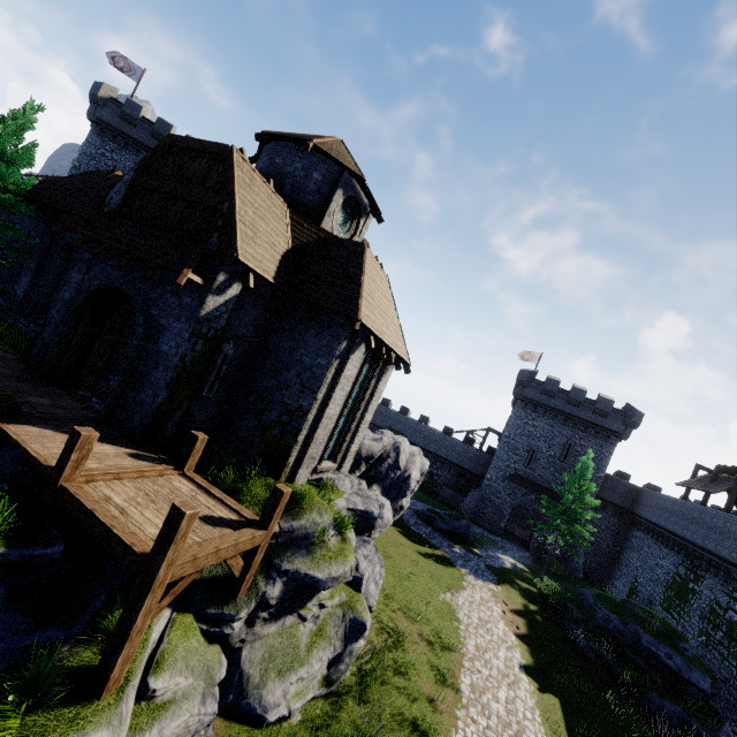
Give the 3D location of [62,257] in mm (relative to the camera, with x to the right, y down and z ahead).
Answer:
(-15025, -5461, 18109)

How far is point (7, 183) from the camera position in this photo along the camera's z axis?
1666 centimetres

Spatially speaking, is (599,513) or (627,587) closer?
(627,587)

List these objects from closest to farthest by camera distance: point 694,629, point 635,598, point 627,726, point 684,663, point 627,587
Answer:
point 627,726, point 684,663, point 694,629, point 635,598, point 627,587

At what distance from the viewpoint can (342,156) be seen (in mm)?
15523

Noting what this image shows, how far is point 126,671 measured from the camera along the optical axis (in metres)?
6.17

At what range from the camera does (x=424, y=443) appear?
45.5 m

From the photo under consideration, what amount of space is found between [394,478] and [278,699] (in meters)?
10.4

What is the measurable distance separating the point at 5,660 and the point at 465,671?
13180mm

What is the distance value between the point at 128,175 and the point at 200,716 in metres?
15.1

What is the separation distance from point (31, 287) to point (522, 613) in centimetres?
3162

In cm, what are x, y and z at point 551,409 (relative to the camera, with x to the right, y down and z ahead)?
(1902, 426, 3841)

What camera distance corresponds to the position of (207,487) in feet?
31.5

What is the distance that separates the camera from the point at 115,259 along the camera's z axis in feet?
39.2

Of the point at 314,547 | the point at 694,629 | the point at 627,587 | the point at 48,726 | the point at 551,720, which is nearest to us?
the point at 48,726

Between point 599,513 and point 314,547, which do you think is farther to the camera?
point 599,513

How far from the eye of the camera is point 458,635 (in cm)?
1586

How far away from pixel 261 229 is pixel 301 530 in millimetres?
9232

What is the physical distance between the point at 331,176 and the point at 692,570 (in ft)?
108

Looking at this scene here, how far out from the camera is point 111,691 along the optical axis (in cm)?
603

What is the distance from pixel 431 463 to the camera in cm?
4525

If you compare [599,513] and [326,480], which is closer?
[326,480]

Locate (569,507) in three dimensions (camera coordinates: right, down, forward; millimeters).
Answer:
(15831, 10932, 29031)
